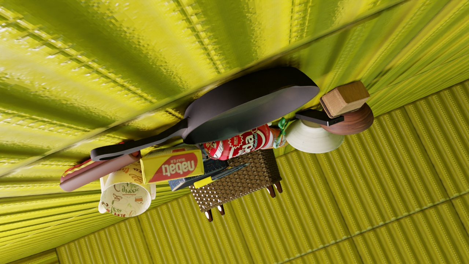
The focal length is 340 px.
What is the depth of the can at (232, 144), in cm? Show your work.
Opposite edges: (206, 153), (270, 134)
Physical size ≈ 14.4 cm
Apparent size = √((270 − 206)² + (153 − 134)²) = 67 px
Depth = focal length × physical size ÷ apparent size = 340 × 14.4 ÷ 67 = 73.1 cm
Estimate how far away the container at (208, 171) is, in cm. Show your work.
Opposite edges: (170, 185), (226, 160)
Physical size ≈ 18.5 cm
Apparent size = √((226 − 170)² + (185 − 160)²) = 61 px
Depth = focal length × physical size ÷ apparent size = 340 × 18.5 ÷ 61 = 103.1 cm
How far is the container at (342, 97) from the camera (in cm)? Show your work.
Opposite edges: (322, 107), (367, 90)
Physical size ≈ 12.0 cm
Apparent size = √((367 − 322)² + (107 − 90)²) = 48 px
Depth = focal length × physical size ÷ apparent size = 340 × 12.0 ÷ 48 = 85.0 cm
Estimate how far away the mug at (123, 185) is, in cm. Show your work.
Opposite edges: (100, 188), (155, 188)
Physical size ≈ 9.8 cm
Apparent size = 155 − 100 = 55 px
Depth = focal length × physical size ÷ apparent size = 340 × 9.8 ÷ 55 = 60.6 cm
